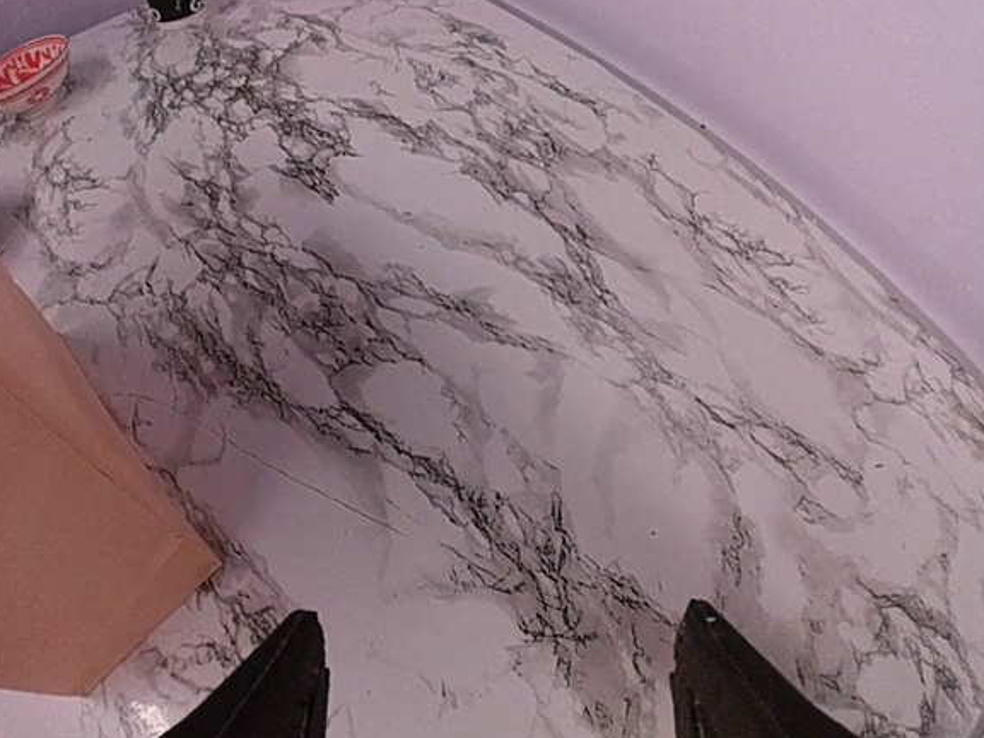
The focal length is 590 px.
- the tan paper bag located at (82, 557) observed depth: 0.17 metres
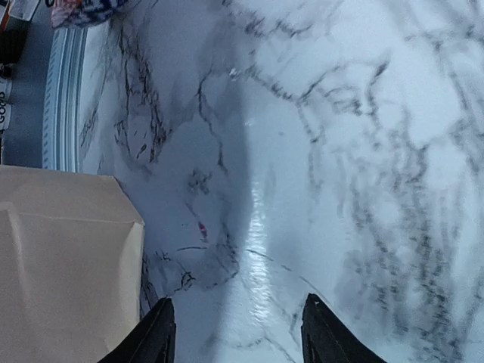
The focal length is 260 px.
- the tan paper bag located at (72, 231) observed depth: 0.12 metres
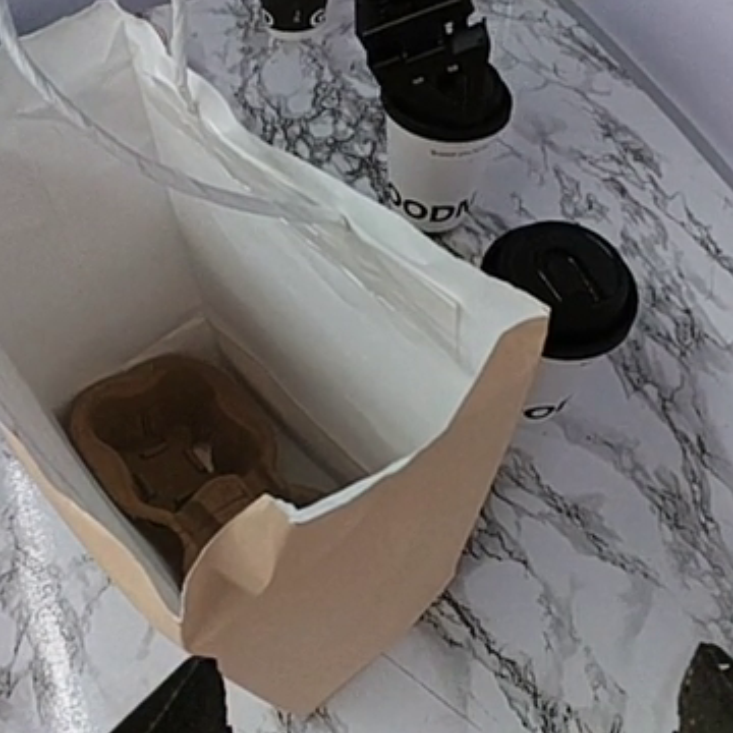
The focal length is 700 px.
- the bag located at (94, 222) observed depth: 0.29 metres
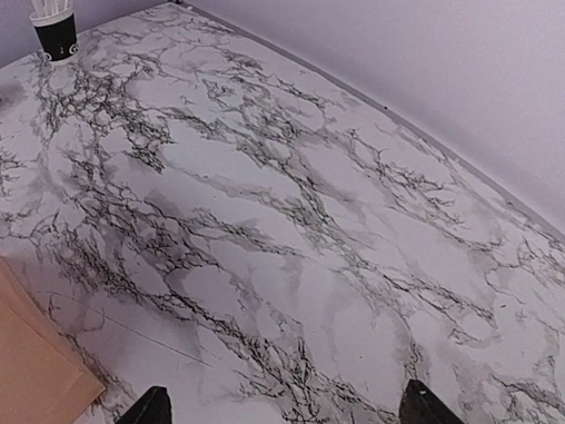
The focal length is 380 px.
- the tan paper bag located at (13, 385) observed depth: 0.18 metres
